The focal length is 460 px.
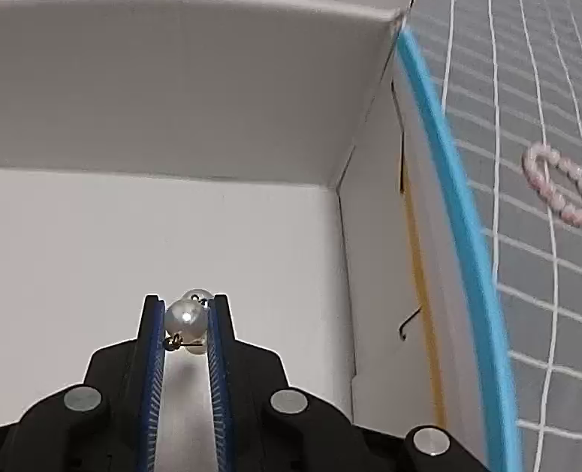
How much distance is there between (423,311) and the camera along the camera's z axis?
15.2 centimetres

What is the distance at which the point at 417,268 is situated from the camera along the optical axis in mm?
161

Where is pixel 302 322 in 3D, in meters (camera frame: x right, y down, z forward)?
(0.006, 0.043, 0.228)

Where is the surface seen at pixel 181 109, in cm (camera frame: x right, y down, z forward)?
(-5.2, -6.1, 21.1)

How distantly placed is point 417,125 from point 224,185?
5.15 inches

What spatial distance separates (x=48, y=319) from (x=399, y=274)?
0.536ft

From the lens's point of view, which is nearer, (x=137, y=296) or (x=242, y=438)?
(x=242, y=438)

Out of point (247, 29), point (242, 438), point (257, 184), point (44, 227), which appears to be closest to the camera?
point (242, 438)

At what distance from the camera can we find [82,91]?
194 millimetres

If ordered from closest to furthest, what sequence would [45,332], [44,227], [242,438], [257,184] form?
[242,438] → [45,332] → [44,227] → [257,184]

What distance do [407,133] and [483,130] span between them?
203 millimetres

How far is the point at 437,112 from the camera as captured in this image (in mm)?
154

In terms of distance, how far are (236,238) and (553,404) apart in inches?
8.24

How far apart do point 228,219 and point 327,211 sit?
0.187 feet

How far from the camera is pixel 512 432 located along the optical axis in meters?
0.103

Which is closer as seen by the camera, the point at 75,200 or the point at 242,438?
the point at 242,438

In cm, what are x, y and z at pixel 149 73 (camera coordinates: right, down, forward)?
(-6.2, -7.3, 19.0)

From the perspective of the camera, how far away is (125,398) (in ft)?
0.254

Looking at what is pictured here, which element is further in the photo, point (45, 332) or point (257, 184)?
point (257, 184)

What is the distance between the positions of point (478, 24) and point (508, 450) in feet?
1.547

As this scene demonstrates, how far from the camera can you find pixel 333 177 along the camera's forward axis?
0.866 feet

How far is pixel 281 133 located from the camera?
23.0 cm

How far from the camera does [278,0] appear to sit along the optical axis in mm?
168
